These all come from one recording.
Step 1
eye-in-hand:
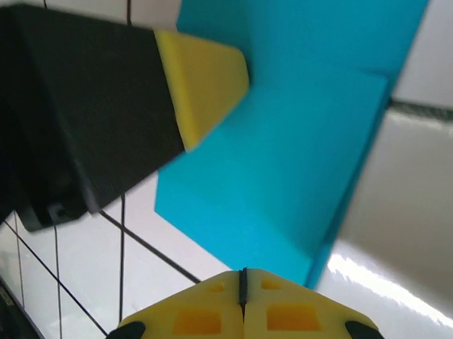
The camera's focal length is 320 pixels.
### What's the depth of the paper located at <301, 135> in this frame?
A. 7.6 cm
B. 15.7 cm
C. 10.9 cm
C

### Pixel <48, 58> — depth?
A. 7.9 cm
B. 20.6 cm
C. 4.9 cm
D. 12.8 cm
A

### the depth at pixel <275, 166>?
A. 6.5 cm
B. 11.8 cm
B

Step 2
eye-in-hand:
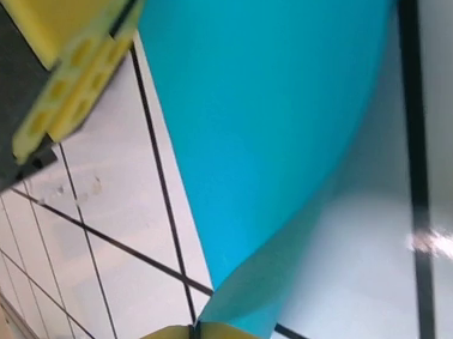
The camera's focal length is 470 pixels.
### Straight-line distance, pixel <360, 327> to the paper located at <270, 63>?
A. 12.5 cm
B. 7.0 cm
B

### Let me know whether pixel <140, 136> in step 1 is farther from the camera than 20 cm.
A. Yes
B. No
B

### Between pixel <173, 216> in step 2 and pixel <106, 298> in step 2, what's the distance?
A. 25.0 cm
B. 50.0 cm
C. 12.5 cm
C

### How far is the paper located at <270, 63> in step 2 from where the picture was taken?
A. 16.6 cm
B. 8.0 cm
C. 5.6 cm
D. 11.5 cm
D

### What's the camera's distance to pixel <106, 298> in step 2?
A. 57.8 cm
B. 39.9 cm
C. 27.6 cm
C

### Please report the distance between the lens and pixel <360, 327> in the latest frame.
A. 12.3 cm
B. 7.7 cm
A

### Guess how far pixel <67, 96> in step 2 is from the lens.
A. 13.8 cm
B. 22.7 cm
A

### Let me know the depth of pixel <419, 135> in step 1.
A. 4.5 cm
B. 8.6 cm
B

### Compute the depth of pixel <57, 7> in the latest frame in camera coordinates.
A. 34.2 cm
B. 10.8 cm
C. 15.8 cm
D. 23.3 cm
B

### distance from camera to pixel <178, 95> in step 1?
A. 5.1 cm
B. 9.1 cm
B

